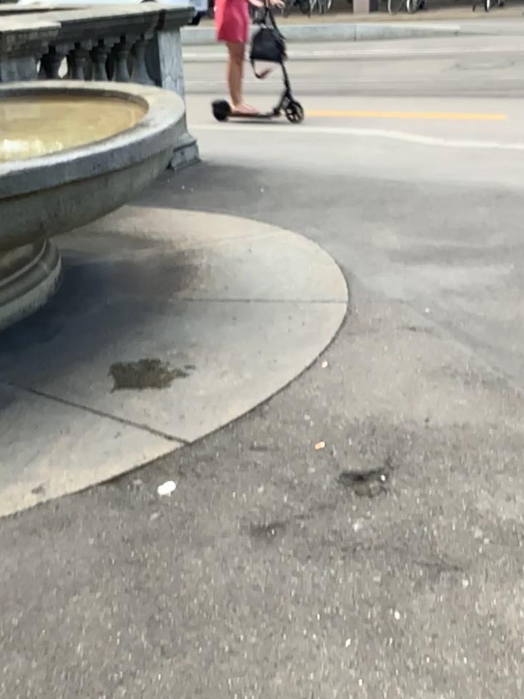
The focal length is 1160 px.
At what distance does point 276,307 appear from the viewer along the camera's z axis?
15.9 feet

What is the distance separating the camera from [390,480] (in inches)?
133

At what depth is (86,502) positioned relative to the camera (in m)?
3.29

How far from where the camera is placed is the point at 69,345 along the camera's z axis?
14.6 ft

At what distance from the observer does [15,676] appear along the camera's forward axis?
254 cm

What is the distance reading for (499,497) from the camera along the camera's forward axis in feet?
10.7

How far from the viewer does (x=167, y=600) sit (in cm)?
281

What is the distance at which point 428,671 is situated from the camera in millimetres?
2499

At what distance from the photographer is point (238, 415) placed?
3.83m
